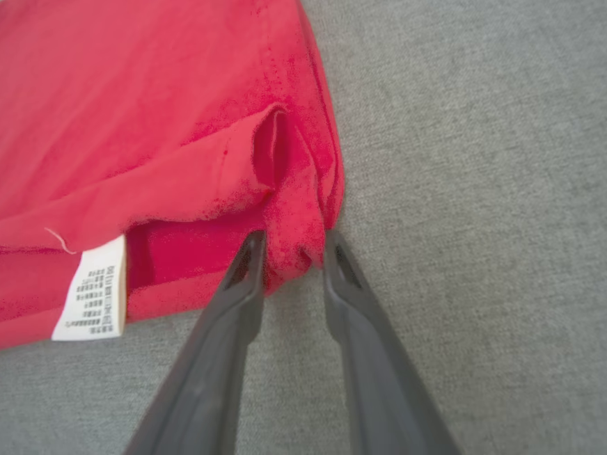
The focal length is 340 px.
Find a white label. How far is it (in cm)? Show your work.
Position in the image: (93, 291)
Edge pixels: (88, 250), (88, 340)
Apparent span = 340 - 250 = 90 px
Real span ≈ 3.2 cm
Depth = focal length · real span / apparent span = 340 · 3.2 / 90 = 12.1 cm
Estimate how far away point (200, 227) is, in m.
0.123
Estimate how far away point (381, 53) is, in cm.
11.8
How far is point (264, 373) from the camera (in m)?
0.107
